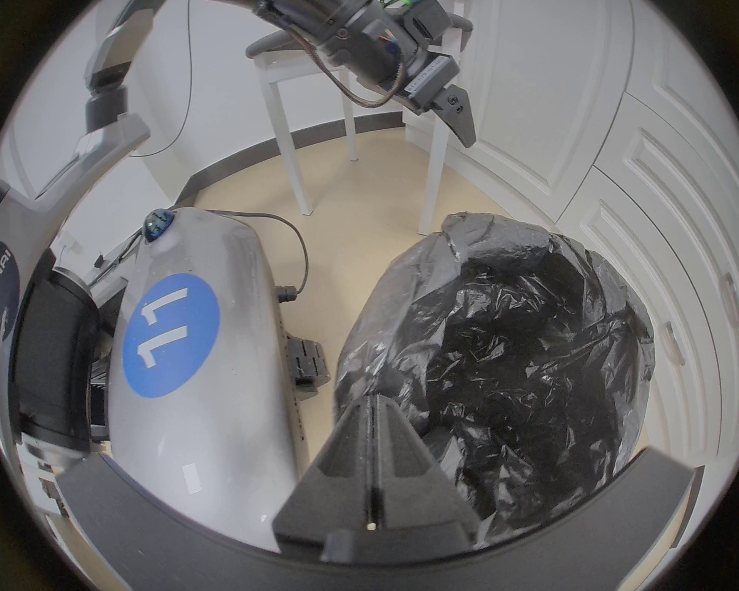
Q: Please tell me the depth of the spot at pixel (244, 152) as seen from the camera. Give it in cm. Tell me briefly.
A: 72.0 cm from the camera.
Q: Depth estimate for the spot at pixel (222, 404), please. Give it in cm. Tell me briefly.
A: Looks like 8.9 cm.
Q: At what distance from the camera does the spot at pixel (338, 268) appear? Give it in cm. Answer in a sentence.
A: The camera is 43.6 cm from the spot at pixel (338, 268).
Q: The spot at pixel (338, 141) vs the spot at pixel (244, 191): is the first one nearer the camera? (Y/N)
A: N.
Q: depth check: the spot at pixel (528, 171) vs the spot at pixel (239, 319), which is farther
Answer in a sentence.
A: It would be the spot at pixel (528, 171).
